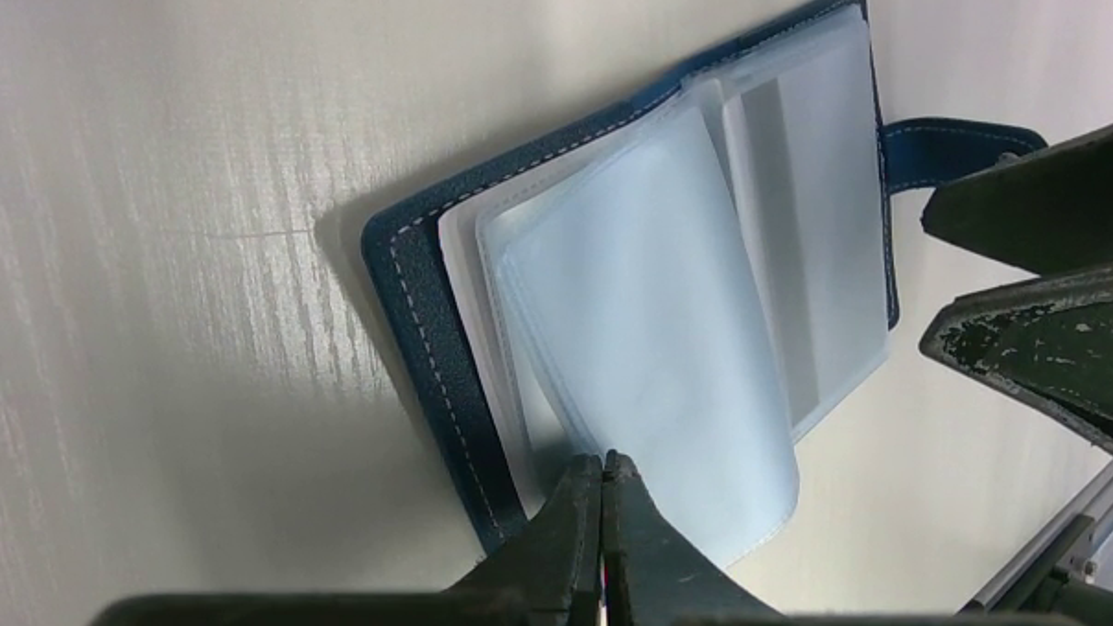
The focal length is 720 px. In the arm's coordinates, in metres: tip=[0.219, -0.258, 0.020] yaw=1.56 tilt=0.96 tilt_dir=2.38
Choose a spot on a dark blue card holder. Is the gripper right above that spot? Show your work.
Dark blue card holder: at (415, 306)
Going straight down, the gripper lands at: (572, 461)
Gap right in the image ~ -0.039 m
Gap up in the image ~ 0.038 m
Image right, in the arm's axes = (cos(yaw), sin(yaw)) = (cos(1.56), sin(1.56)) = (0.011, 1.000)
Image up, in the arm's axes = (-sin(yaw), cos(yaw)) = (-1.000, 0.011)
Move = gap right * image right + gap up * image up = -0.039 * (0.011, 1.000) + 0.038 * (-1.000, 0.011) = (-0.038, -0.039) m
Target = tip + move = (0.219, -0.258) + (-0.038, -0.039) = (0.181, -0.297) m
Distance to move = sqrt((-0.038)**2 + (-0.039)**2) = 0.054 m
Lined up (within 0.02 m)? 0.054 >= 0.02, so no
